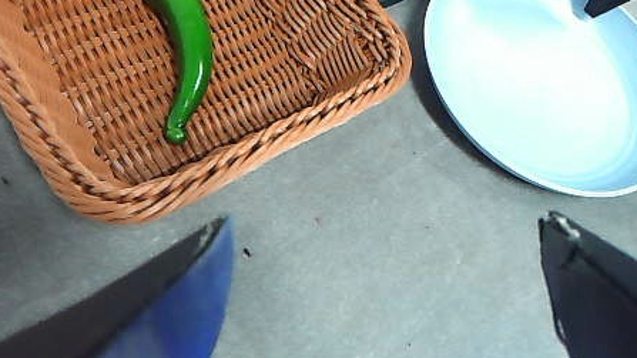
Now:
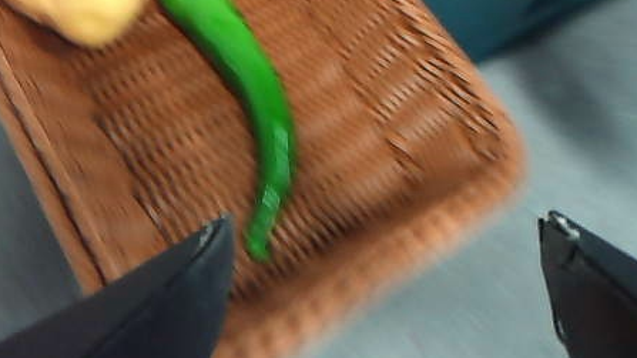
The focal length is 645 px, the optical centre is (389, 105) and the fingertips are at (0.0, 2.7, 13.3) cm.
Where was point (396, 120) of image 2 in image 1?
[301, 38]
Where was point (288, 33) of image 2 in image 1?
out of view
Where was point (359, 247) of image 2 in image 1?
[268, 128]
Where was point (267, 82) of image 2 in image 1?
out of view
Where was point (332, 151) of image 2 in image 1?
[244, 64]
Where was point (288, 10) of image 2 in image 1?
out of view
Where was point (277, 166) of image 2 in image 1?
[194, 68]
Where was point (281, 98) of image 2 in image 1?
[200, 13]
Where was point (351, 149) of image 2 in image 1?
[261, 61]
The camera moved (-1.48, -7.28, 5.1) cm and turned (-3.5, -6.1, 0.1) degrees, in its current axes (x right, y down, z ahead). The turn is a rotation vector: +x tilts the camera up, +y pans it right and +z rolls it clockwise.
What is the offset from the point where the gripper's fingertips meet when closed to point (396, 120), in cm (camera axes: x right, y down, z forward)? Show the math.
Match in image 1: (301, 38)
Lens distortion: small
With the camera's turn undone = (301, 38) rotated by (3.5, 6.1, -0.1) degrees = (370, -1)
Parallax in y = -1 − 120 = -121 px
Pixels from centre = -1 − 105 = -106 px
Depth = (focal length × move down − pixels from centre × move ahead) ÷ parallax = (645 × (-7.28) − (-106) × 5.1) ÷ (-121) = (-4695.6 − (-540.6)) ÷ (-121) = -4155 ÷ (-121) = 34.3 cm
Right of the camera = (x − centre x) × depth ÷ focal length = (396 − 389) × 34.3 ÷ 645 = 0.4 cm
Down from the camera = (y − centre y) × depth ÷ focal length = (120 − 105) × 34.3 ÷ 645 = 0.8 cm
From the fingertips = (right, down, depth) − fingertips = (0.4, 0.8, 34.3) − (0.0, 2.7, 13.3) = (0.4, -1.9, 21.0) cm
Between the fingers? no
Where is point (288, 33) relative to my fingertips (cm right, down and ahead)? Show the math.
Match in image 1: out of view, so can't triangulate
Estimated depth ≈ 37.1 cm
Right of the camera = (x − centre x) × depth ÷ focal length = (288 − 389) × 37.1 ÷ 645 = -5.8 cm
Down from the camera = (y − centre y) × depth ÷ focal length = (33 − 105) × 37.1 ÷ 645 = -4.1 cm
From the fingertips = (right, down, depth) − fingertips = (-5.8, -4.1, 37.1) − (0.0, 2.7, 13.3) = (-5.8, -6.8, 23.8) cm
Between the fingers? no
